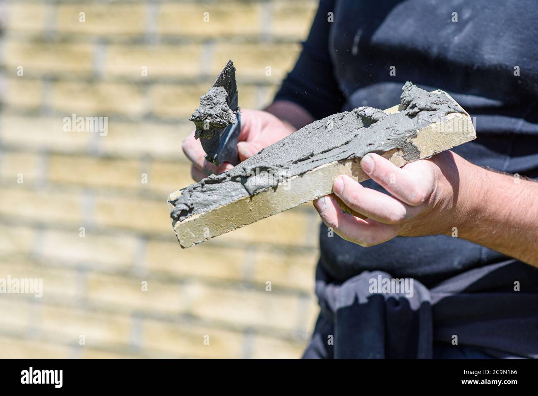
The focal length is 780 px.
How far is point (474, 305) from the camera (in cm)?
109.9
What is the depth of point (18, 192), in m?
1.762
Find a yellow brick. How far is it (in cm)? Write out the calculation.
Pixel: (246, 306)
Edges: (192, 300), (297, 313)
Span in pixels = sqrt((297 - 192)**2 + (313 - 300)**2) = 106 px
Physical span ~ 22.0 cm
Distance = focal length * physical span / span in pixels = 780 * 22.0 / 106 = 161.9 cm
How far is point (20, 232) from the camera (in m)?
1.776
